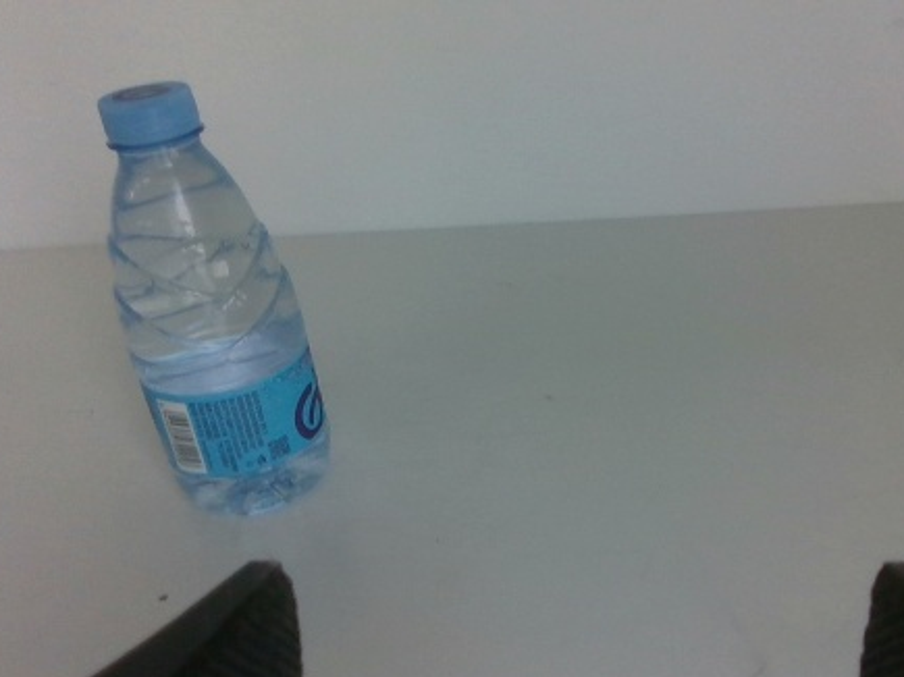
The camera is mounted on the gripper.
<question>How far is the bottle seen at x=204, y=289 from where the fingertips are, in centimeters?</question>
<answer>About 25.8cm.</answer>
